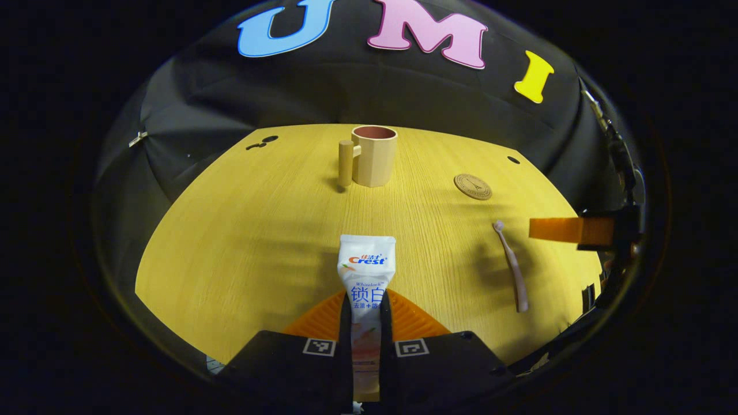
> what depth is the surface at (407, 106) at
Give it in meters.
The depth of the surface at (407, 106) is 0.495 meters.
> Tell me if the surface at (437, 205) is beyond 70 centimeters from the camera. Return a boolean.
false
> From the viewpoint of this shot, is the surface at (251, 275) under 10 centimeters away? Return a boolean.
false
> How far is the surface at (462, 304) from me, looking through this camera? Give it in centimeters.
The surface at (462, 304) lies at roughly 17.7 centimeters from the camera.
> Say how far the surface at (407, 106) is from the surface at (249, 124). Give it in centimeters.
The Euclidean distance from the surface at (407, 106) to the surface at (249, 124) measures 57.7 centimeters.
